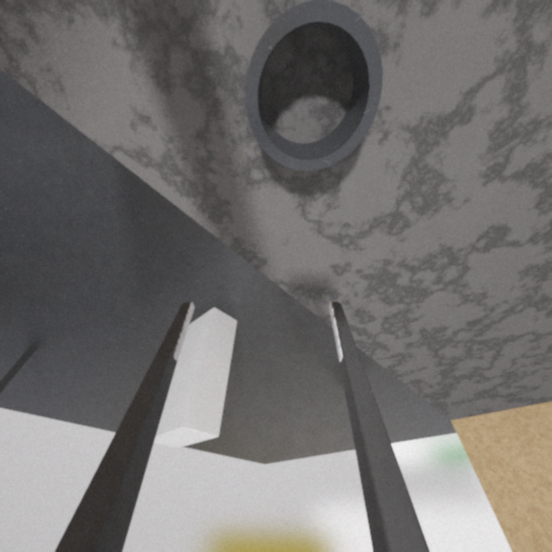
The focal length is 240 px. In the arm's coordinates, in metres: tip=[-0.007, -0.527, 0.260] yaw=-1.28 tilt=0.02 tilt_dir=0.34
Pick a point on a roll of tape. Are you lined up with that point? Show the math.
Roll of tape: pixel (362, 85)
Spot straight below the gripper: (270, 176)
Gap right in the image ≈ 0.070 m
Gap up in the image ≈ 0.075 m
Image right, in the arm's axes = (cos(yaw), sin(yaw)) = (cos(-1.28), sin(-1.28)) = (0.287, -0.958)
Image up, in the arm's axes = (-sin(yaw), cos(yaw)) = (0.958, 0.287)
Move = gap right * image right + gap up * image up = 0.070 * (0.287, -0.958) + 0.075 * (0.958, 0.287) = (0.092, -0.046) m
Target = tip + move = (-0.007, -0.527) + (0.092, -0.046) = (0.085, -0.573) m
Distance to move = sqrt(0.092^2 + (-0.046)^2) = 0.103 m
Lined up (within 0.02 m)? 0.103 >= 0.02, so no
